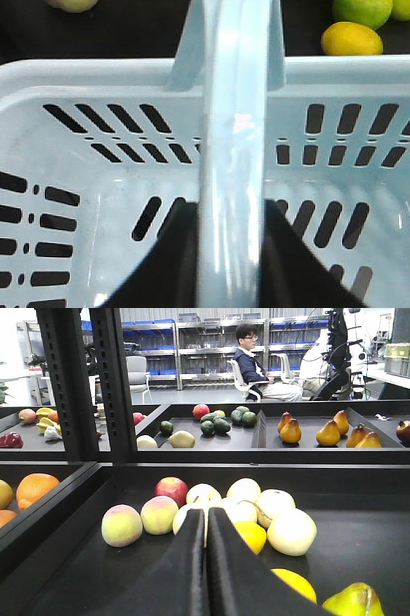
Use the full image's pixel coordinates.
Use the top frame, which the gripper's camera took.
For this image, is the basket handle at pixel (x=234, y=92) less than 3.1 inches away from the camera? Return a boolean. False
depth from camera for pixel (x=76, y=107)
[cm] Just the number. 25.1
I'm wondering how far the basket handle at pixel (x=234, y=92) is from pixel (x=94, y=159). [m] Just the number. 0.235
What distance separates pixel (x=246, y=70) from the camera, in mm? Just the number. 104
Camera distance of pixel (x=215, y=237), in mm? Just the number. 96
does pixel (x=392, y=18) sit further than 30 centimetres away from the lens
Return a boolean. True
